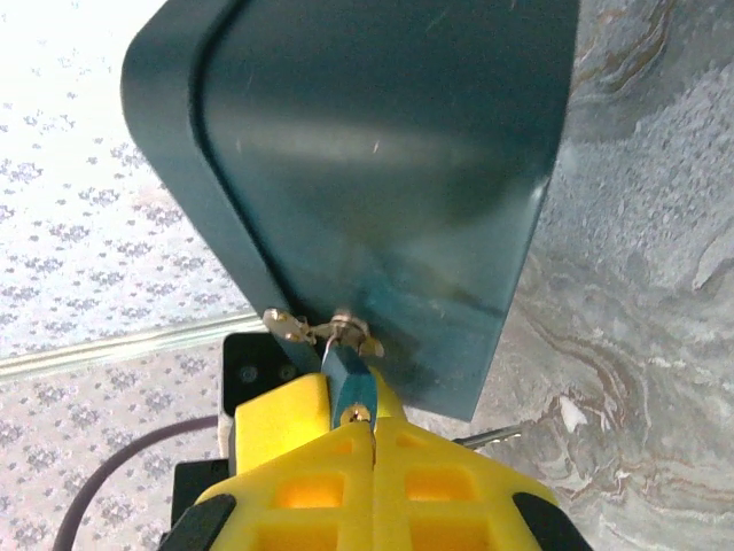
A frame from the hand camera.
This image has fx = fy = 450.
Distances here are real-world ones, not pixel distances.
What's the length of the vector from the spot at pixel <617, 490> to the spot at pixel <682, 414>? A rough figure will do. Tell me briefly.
About 66 millimeters, straight-line.
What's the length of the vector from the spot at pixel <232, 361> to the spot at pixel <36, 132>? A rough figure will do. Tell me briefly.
About 447 millimeters, straight-line.
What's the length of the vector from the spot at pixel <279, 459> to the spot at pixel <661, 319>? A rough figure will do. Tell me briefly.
About 146 millimeters, straight-line.
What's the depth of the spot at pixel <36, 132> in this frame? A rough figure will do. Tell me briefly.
Looks like 476 millimeters.
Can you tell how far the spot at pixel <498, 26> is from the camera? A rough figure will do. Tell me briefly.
Depth: 63 millimeters.
